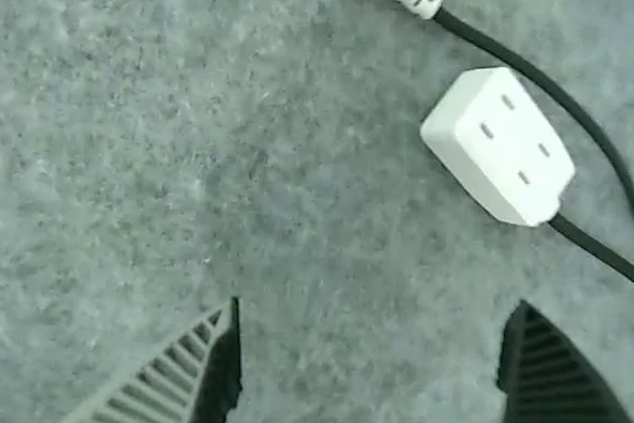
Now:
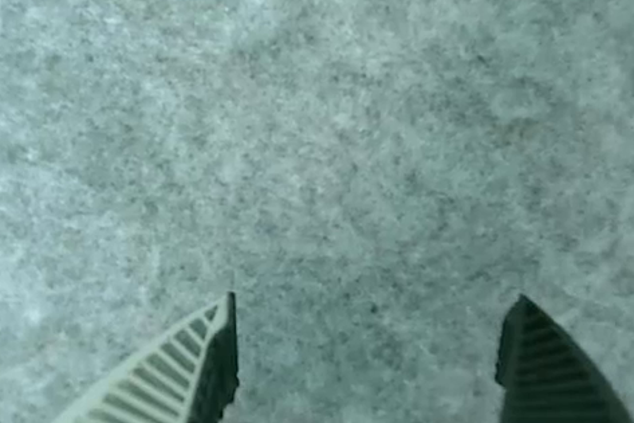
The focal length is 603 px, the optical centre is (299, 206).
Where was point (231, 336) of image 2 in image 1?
on the gripper
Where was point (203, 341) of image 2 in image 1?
on the gripper
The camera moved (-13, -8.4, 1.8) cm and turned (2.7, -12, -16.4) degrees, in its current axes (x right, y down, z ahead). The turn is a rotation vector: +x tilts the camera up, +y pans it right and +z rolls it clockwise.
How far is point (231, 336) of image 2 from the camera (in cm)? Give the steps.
Same point in image 1: it moves with the camera, so can't triangulate
Depth by eye ≈ 11.6 cm
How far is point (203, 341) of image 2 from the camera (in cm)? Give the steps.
Same point in image 1: it moves with the camera, so can't triangulate
Depth by eye ≈ 10.8 cm
